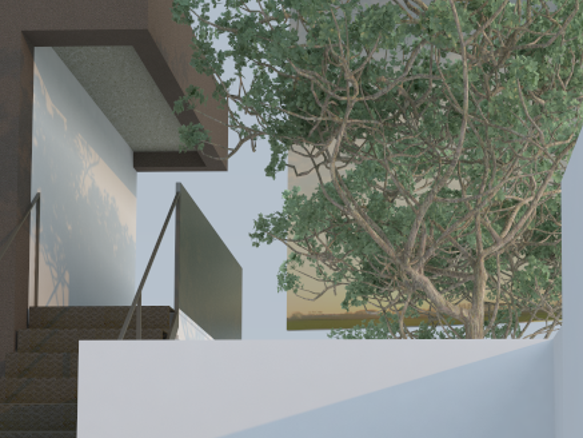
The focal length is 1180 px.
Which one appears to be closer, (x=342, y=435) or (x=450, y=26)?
(x=342, y=435)

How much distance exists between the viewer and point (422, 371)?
662 centimetres

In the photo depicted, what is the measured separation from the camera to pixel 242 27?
27.6ft

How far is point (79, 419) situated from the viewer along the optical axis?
6.78 m

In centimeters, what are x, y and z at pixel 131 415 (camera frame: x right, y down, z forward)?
(-92, 112, 675)

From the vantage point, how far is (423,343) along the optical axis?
6664mm

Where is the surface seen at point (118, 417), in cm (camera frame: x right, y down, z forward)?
(-100, 112, 676)

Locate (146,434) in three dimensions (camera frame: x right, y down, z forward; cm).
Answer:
(-84, 122, 671)

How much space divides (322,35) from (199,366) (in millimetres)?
2447

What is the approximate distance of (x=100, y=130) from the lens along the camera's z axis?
11920 millimetres

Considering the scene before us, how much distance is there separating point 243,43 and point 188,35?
91.2 inches

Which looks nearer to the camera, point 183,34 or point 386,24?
point 386,24

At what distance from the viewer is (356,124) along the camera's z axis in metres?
8.82

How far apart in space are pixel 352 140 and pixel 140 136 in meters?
4.24

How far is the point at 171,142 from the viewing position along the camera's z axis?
1282cm

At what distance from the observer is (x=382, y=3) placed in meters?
22.6

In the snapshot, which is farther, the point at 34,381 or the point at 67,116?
the point at 67,116

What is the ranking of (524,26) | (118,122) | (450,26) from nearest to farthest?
(450,26) < (524,26) < (118,122)

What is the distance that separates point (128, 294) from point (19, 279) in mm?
3335

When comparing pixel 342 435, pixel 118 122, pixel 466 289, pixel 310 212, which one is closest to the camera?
pixel 342 435

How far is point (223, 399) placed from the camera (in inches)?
264

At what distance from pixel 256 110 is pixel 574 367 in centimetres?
687

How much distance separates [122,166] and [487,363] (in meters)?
6.83
